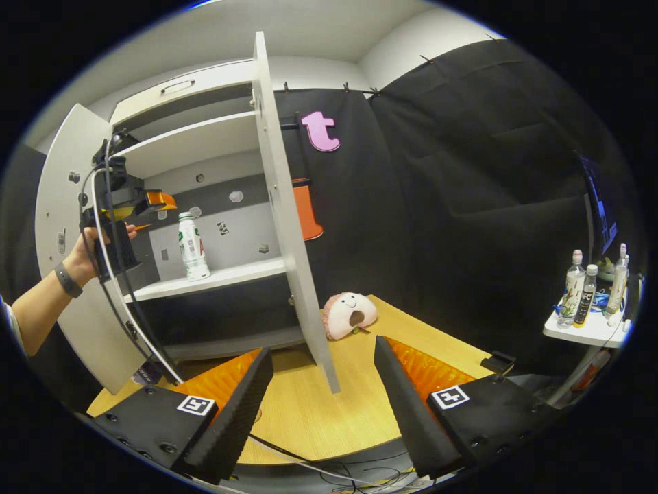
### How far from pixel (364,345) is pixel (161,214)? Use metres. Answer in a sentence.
Between pixel (161,214) and pixel (364,345), the distance is 0.904 m.

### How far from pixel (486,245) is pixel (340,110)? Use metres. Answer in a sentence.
Between pixel (340,110) and pixel (486,245), the distance is 1.046 m.

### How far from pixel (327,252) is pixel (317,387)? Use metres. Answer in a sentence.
Between pixel (317,387) and pixel (327,252), the distance is 0.656 m.

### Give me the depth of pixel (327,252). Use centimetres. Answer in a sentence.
The camera sees pixel (327,252) at a depth of 99.0 cm.

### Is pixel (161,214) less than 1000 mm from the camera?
yes

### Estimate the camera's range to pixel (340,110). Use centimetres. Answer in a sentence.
The distance between the lens and pixel (340,110) is 98.8 cm.

